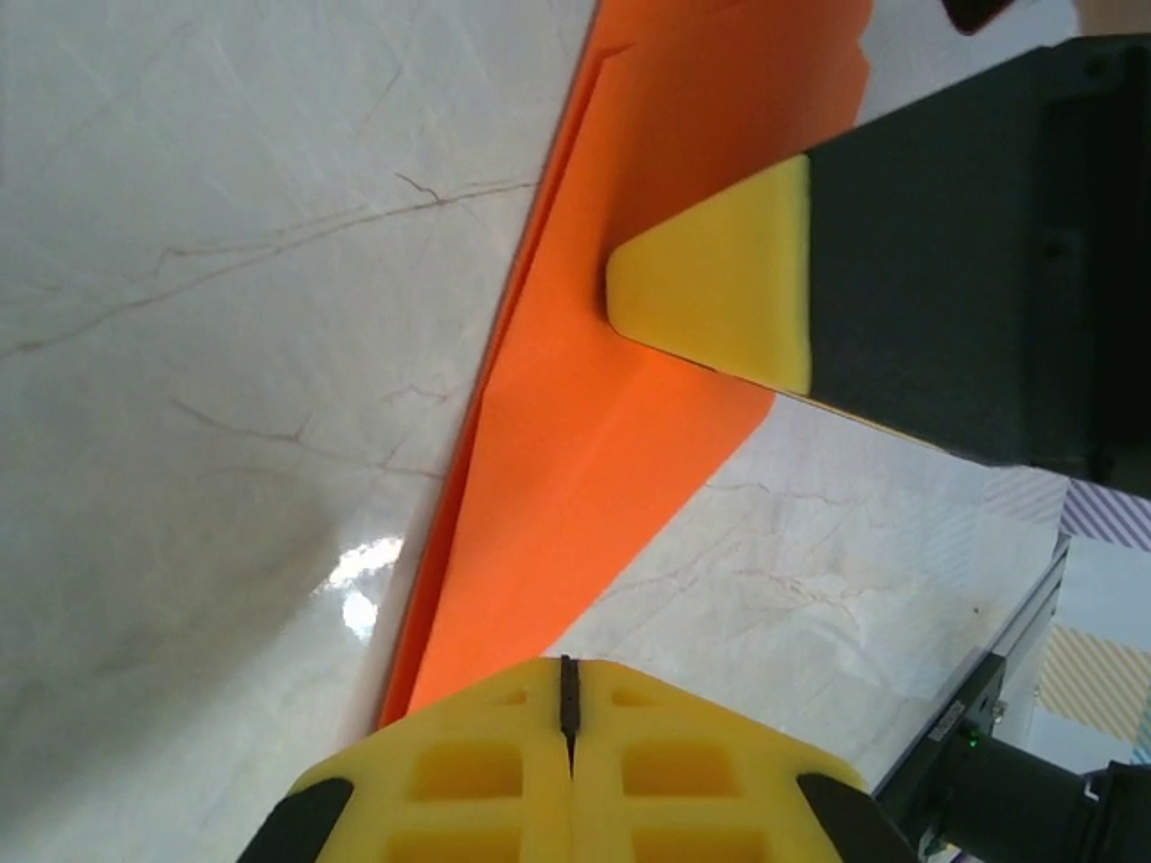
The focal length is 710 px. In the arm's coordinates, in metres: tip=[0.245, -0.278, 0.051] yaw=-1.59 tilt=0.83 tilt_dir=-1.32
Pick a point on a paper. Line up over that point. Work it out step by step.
Paper: at (585, 450)
Spot straight below the gripper: (420, 615)
Error right in the picture ≈ 0.038 m
Error up in the picture ≈ 0.021 m
Picture right, in the arm's axes = (cos(yaw), sin(yaw)) = (cos(-1.59), sin(-1.59)) = (-0.019, -1.000)
Picture up, in the arm's axes = (-sin(yaw), cos(yaw)) = (1.000, -0.019)
Move = error right × picture right + error up × picture up = 0.038 × (-0.019, -1.000) + 0.021 × (1.000, -0.019) = (0.020, -0.038) m
Target = tip + move = (0.245, -0.278) + (0.020, -0.038) = (0.265, -0.316) m
Length of the move = √(0.020² + (-0.038)²) = 0.043 m
Already lined up (within 0.02 m)? 0.043 ≥ 0.02, so no
